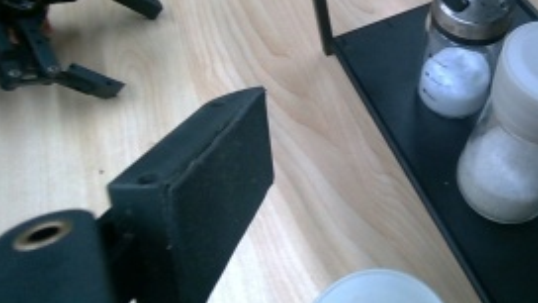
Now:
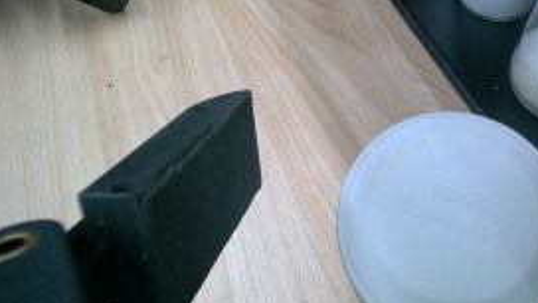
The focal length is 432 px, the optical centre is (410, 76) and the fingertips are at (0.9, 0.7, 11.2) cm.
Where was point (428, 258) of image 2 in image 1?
out of view
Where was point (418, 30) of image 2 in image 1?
[381, 125]
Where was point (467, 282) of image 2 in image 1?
out of view
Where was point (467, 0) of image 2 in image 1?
[425, 99]
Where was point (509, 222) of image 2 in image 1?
out of view
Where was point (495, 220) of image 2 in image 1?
out of view
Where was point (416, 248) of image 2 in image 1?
out of view
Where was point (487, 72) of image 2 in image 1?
[439, 167]
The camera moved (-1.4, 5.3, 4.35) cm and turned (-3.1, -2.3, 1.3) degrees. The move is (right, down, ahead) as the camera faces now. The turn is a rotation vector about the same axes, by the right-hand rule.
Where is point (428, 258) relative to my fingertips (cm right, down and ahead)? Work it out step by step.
Same point in image 1: out of view, so can't triangulate
Depth by eye ≈ 9.7 cm
Right of the camera = (x - centre x) · depth / focal length = (428 - 410) · 9.7 / 432 = 0.4 cm
Down from the camera = (y - centre y) · depth / focal length = (258 - 76) · 9.7 / 432 = 4.1 cm
Offset = (right, down, depth) - fingertips = (0.4, 4.1, 9.7) - (0.9, 0.7, 11.2) = (-0.5, 3.4, -1.5) cm
Is that point where the fingertips would close? no
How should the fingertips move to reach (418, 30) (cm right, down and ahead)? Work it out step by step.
Same point in image 1: (381, 125)
Lens distortion: small
Without the rotation = (381, 125) rotated by (3.1, 2.3, -1.3) degrees = (399, 102)
Shift in y = 102 - 30 = 72 px
Pixels from centre = 102 - 76 = 26 px
Depth = (focal length · move down - pixels from centre · move ahead) / shift = (432 · 5.3 - 26 · 4.35) / 72 = (2289.6 - 113.1) / 72 = 2176.5 / 72 = 30.2 cm
Right of the camera = (x - centre x) · depth / focal length = (418 - 410) · 30.2 / 432 = 0.6 cm
Down from the camera = (y - centre y) · depth / focal length = (30 - 76) · 30.2 / 432 = -3.2 cm
Offset = (right, down, depth) - fingertips = (0.6, -3.2, 30.2) - (0.9, 0.7, 11.2) = (-0.3, -3.9, 19.0) cm
Is that point where the fingertips would close? no
